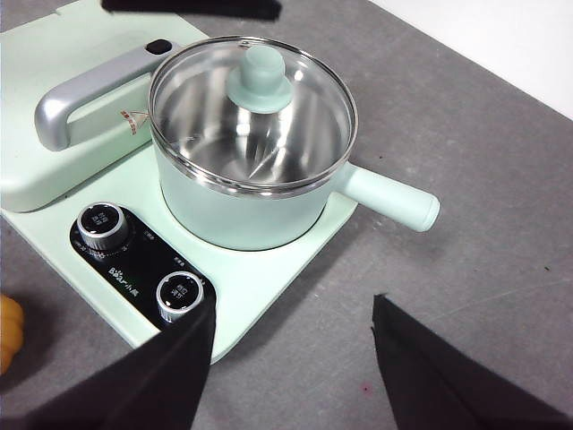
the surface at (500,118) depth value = 58.7 cm.
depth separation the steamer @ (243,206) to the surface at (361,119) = 24.9 cm.
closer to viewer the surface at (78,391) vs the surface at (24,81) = The surface at (78,391).
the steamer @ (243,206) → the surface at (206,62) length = 13.0 cm.
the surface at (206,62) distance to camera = 32.8 cm.
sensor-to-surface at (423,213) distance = 31.5 cm.
